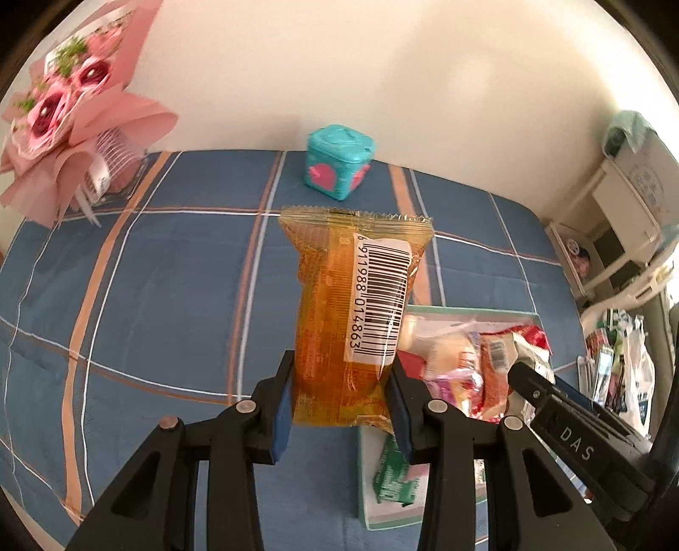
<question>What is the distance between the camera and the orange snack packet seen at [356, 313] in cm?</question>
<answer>Around 9 centimetres.</answer>
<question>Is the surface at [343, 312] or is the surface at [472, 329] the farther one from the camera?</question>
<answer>Farther: the surface at [472, 329]</answer>
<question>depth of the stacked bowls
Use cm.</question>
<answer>I'd need a view that shows the stacked bowls, and this one doesn't.</answer>
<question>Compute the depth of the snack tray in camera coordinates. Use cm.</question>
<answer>19 centimetres.</answer>
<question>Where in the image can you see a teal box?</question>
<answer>[339, 161]</answer>
